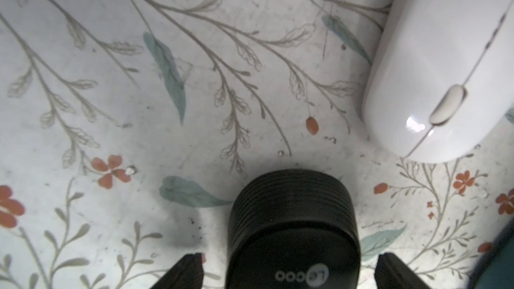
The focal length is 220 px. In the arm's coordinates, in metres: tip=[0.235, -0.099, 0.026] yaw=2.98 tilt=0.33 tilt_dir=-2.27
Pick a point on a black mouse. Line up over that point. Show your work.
Black mouse: at (291, 269)
Where the gripper would land: (286, 264)
Offset right in the image ~ 0.000 m
Offset up in the image ~ 0.009 m (as if seen from straight overhead; perspective puts the point's pixel below the landing spot)
Image right, in the arm's axes = (cos(yaw), sin(yaw)) = (cos(2.98), sin(2.98)) = (-0.987, 0.161)
Image up, in the arm's axes = (-sin(yaw), cos(yaw)) = (-0.161, -0.987)
Move = offset right * image right + offset up * image up = 0.000 * (-0.987, 0.161) + 0.009 * (-0.161, -0.987) = (-0.001, -0.009) m
Goal = tip + move = (0.235, -0.099) + (-0.001, -0.009) = (0.234, -0.108) m
Distance to move = sqrt((-0.001)**2 + (-0.009)**2) = 0.009 m
Lined up before the move (within 0.02 m)? 0.009 < 0.02, so yes
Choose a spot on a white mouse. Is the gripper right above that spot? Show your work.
White mouse: at (458, 59)
Where the gripper would land: (286, 264)
Offset right in the image ~ 0.061 m
Offset up in the image ~ 0.080 m
Image right, in the arm's axes = (cos(yaw), sin(yaw)) = (cos(2.98), sin(2.98)) = (-0.987, 0.161)
Image up, in the arm's axes = (-sin(yaw), cos(yaw)) = (-0.161, -0.987)
Move = offset right * image right + offset up * image up = 0.061 * (-0.987, 0.161) + 0.080 * (-0.161, -0.987) = (-0.073, -0.069) m
Goal = tip + move = (0.235, -0.099) + (-0.073, -0.069) = (0.162, -0.168) m
Distance to move = sqrt((-0.073)**2 + (-0.069)**2) = 0.100 m
Lined up (within 0.02 m)? 0.100 >= 0.02, so no
